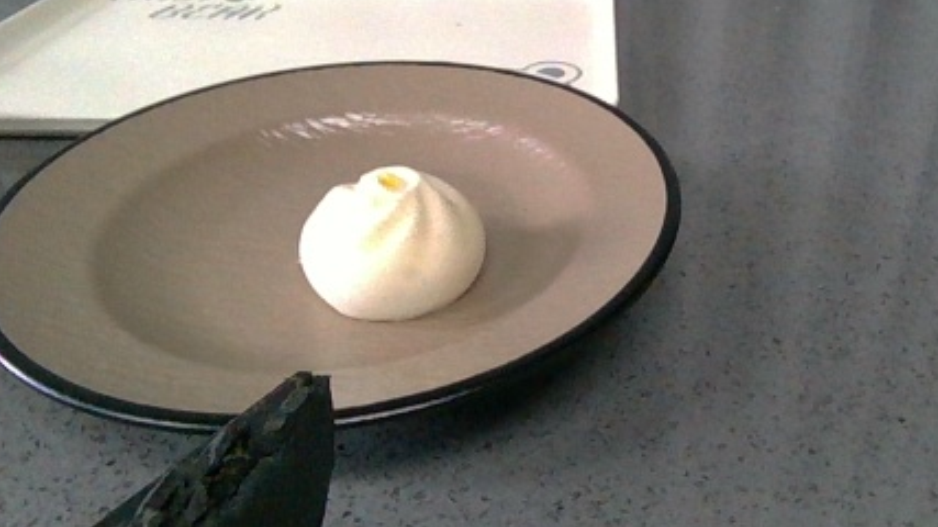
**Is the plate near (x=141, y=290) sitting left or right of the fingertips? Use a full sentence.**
The plate near (x=141, y=290) lies to the gripper's left.

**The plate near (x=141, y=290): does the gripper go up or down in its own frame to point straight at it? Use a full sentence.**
In gripper coordinates, the vertical direction toward the plate near (x=141, y=290) is down.

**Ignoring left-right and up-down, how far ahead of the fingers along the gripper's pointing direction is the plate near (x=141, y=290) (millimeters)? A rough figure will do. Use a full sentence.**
The approach-axis offset between the TCP and the plate near (x=141, y=290) is 154mm.

